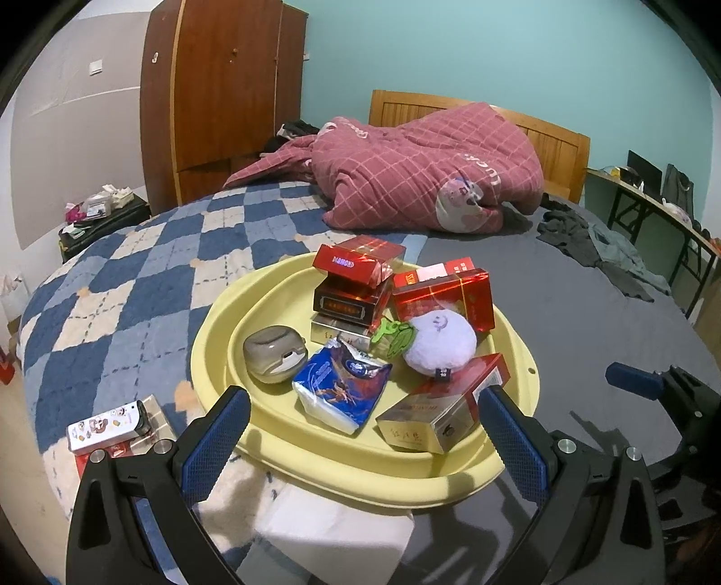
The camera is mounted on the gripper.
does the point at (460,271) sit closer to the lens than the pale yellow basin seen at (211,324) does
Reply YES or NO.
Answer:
NO
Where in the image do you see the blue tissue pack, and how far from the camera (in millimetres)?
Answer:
(342,386), 191 mm
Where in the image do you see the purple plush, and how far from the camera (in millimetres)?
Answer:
(439,344), 191 mm
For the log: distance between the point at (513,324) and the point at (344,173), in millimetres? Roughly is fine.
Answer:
My estimate is 397 mm.
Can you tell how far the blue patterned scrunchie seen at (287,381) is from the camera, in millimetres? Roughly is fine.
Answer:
I don't see the blue patterned scrunchie anywhere in the frame.
